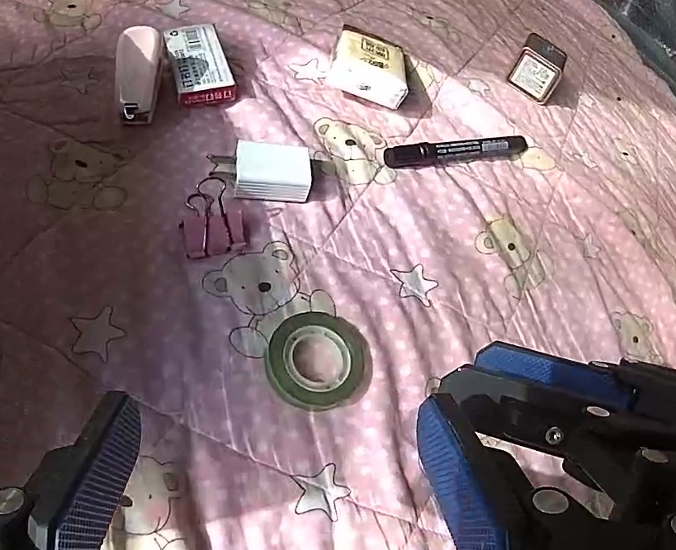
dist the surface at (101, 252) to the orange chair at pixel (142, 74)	not visible
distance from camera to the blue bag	not in the image
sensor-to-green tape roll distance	0.248 m
